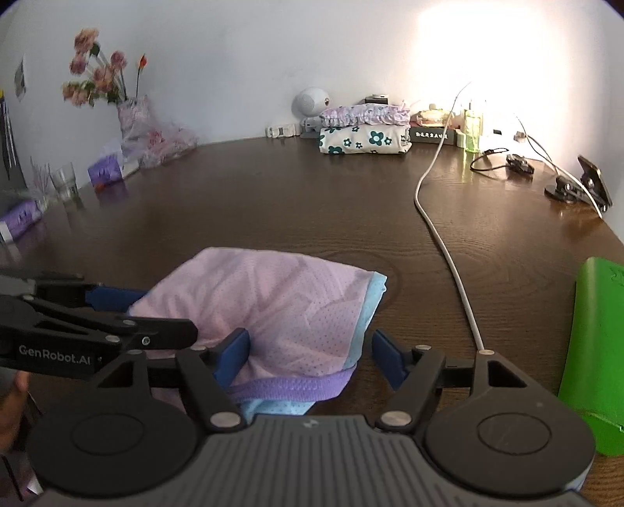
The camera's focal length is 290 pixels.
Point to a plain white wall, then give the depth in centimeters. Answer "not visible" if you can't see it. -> (233,58), 66.7 cm
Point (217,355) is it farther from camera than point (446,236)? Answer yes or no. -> no
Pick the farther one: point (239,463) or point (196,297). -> point (196,297)
